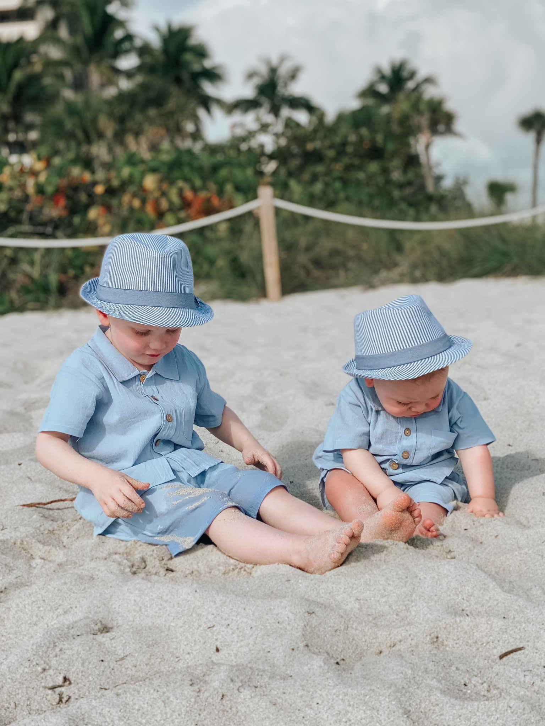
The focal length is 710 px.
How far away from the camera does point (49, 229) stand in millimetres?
6938

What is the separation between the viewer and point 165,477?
2018mm

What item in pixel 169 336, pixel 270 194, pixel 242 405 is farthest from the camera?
pixel 270 194

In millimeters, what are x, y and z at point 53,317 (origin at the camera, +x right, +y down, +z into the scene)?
(-1802, -374, 5816)

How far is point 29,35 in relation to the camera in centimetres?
3925

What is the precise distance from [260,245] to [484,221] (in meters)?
2.15

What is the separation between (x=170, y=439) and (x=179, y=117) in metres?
23.6

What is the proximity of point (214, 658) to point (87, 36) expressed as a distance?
35.1 meters

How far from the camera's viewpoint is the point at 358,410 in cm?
222

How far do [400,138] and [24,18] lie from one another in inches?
1406

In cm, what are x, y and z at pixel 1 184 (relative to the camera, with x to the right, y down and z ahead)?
(-259, -171, 678)

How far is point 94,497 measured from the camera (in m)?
2.06

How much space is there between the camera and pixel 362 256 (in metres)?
7.33

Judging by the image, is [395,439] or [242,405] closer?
[395,439]

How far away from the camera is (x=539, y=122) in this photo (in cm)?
3184

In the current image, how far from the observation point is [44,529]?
2121mm

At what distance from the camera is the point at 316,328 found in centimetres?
482

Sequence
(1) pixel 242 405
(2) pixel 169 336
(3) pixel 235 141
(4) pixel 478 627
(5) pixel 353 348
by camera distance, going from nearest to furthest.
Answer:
1. (4) pixel 478 627
2. (2) pixel 169 336
3. (1) pixel 242 405
4. (5) pixel 353 348
5. (3) pixel 235 141

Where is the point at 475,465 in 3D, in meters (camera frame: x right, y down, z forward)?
(0.64, 0.32, 2.22)

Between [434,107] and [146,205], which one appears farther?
[434,107]

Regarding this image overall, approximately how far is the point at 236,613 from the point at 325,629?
201 mm

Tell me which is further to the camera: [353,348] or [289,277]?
[289,277]

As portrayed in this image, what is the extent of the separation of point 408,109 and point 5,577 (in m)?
21.0
